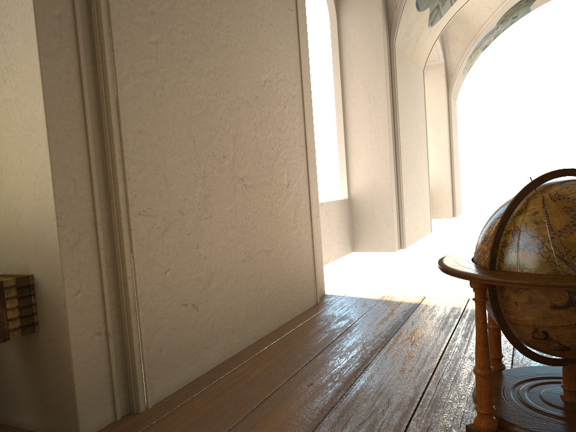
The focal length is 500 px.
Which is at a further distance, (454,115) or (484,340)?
(454,115)

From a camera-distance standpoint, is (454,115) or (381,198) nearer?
(381,198)

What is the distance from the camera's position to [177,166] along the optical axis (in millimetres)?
3815

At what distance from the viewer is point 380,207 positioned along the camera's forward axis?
10.1m

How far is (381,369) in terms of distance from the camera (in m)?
3.84

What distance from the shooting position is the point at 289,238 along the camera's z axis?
18.2ft

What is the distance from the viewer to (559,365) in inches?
101

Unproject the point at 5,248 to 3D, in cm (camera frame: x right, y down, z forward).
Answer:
(-180, 14, 317)

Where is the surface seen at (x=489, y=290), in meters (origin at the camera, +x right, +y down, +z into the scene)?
(0.97, 0.31, 2.40)

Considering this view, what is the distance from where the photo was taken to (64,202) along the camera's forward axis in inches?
118

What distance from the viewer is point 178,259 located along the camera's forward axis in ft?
12.4

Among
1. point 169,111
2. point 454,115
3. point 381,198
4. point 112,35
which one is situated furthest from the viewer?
point 454,115

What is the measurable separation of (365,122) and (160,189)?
7.16 metres

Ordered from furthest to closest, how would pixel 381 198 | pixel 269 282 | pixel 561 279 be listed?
pixel 381 198, pixel 269 282, pixel 561 279

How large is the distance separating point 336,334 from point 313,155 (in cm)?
254

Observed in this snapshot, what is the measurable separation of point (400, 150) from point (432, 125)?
7.51 m

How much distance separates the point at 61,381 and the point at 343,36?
888cm

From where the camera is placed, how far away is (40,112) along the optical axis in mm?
2908

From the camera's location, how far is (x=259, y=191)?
4.95 meters

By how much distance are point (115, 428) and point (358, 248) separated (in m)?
7.73

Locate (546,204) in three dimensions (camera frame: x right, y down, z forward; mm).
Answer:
(1210, -101, 2334)

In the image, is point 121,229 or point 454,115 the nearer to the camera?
point 121,229

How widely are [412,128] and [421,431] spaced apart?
950 centimetres
